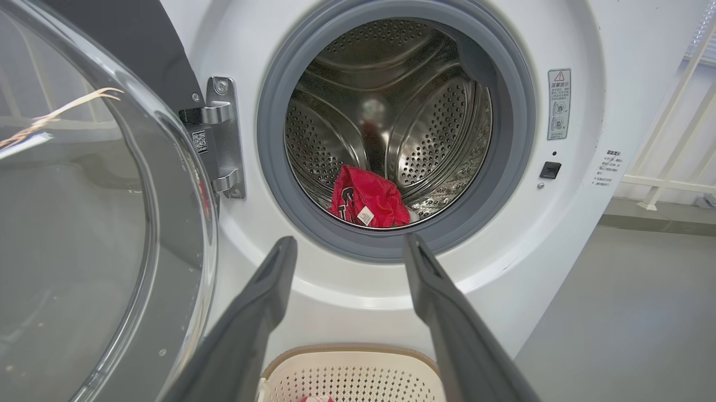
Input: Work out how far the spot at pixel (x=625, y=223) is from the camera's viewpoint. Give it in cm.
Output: 117.3
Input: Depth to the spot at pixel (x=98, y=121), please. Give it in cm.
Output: 14.7
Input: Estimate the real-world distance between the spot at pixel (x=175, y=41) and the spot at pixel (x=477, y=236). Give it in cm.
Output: 40.0
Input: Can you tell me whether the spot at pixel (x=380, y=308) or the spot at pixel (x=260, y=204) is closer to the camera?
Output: spot at pixel (x=260, y=204)
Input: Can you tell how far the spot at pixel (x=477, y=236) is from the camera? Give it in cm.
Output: 38.5
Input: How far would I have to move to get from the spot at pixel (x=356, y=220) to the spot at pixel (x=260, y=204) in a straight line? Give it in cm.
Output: 17.8
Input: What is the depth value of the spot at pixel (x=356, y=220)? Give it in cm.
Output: 47.1
